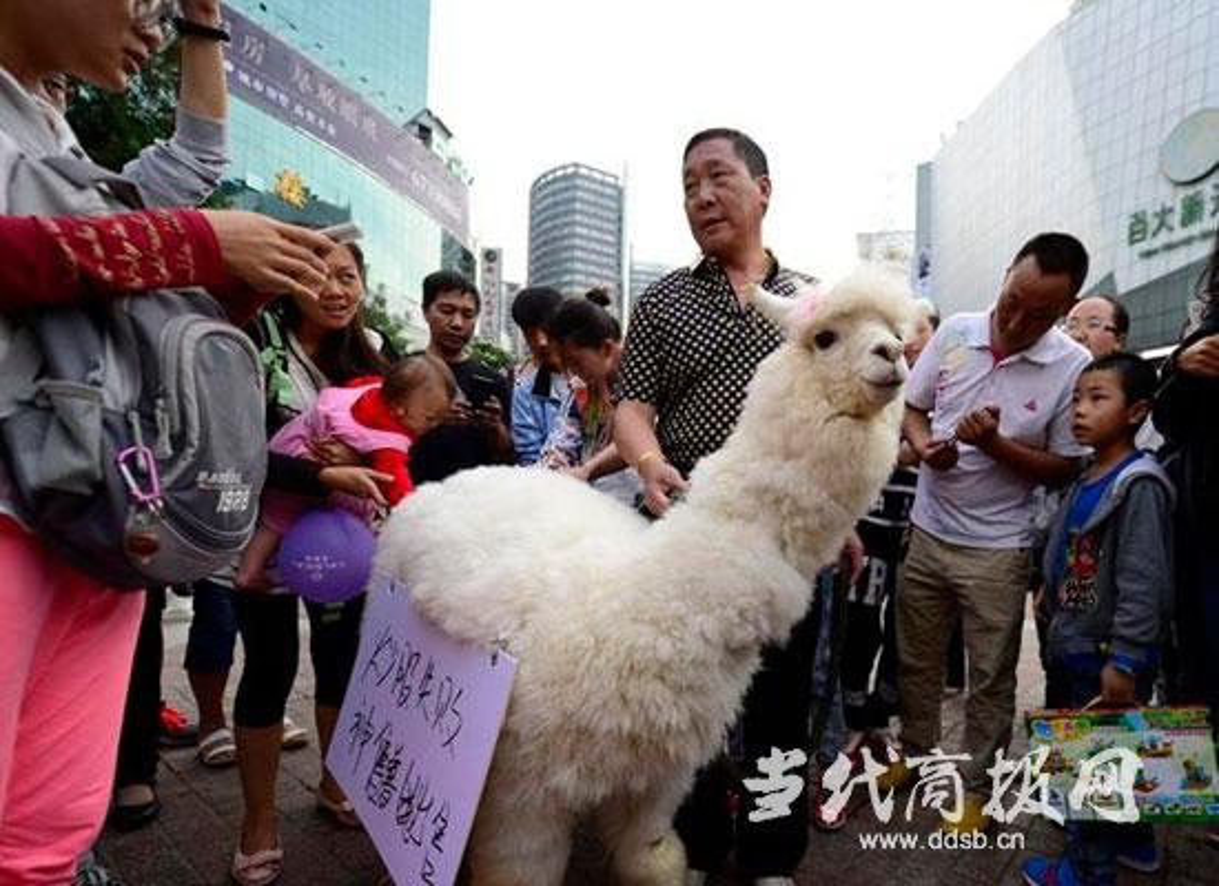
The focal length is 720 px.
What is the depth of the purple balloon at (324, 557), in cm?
212.9
